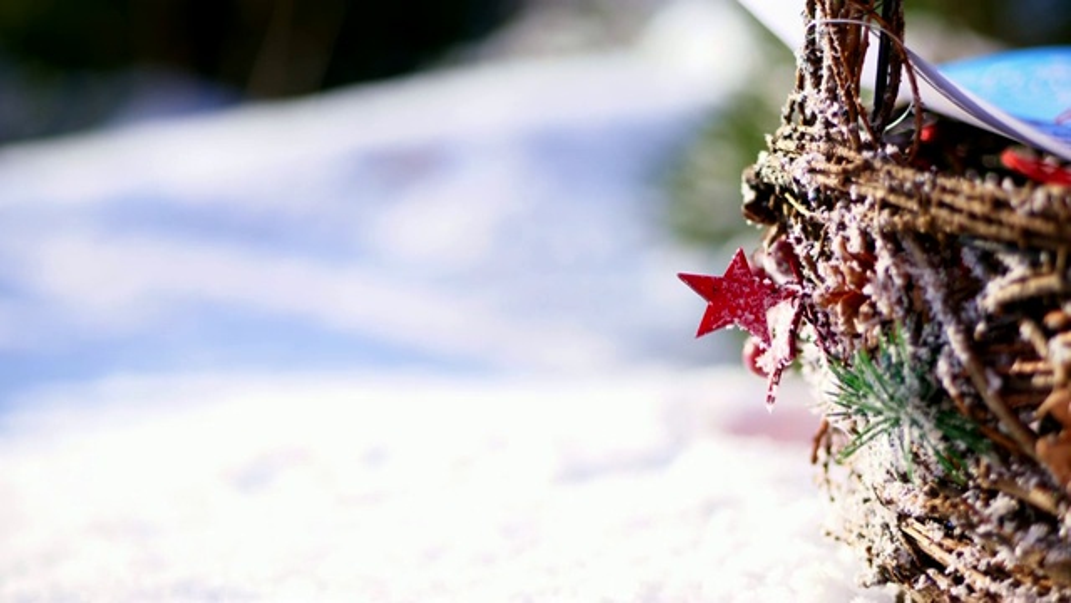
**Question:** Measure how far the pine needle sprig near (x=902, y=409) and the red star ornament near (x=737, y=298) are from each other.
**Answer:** 8.8 cm

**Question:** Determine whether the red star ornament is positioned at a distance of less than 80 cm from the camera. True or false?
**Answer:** true

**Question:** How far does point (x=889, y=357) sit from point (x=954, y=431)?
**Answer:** 3.1 cm

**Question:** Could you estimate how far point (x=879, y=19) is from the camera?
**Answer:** 52.5 cm

